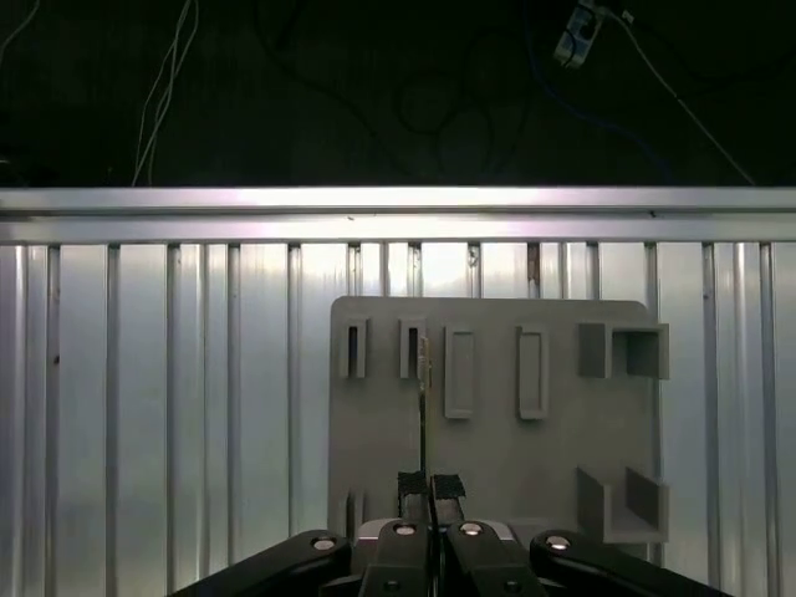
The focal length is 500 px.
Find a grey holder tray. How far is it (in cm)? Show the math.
Location: (542, 422)
Opposite edges: (331, 417), (655, 422)
Apparent span = √((655 − 331)² + (422 − 417)²) = 324 px
True span ≈ 21.5 cm
Depth = focal length × true span ÷ apparent span = 500 × 21.5 ÷ 324 = 33.2 cm
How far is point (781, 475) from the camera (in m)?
0.328
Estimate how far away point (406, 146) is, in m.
1.159
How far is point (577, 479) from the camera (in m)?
0.316
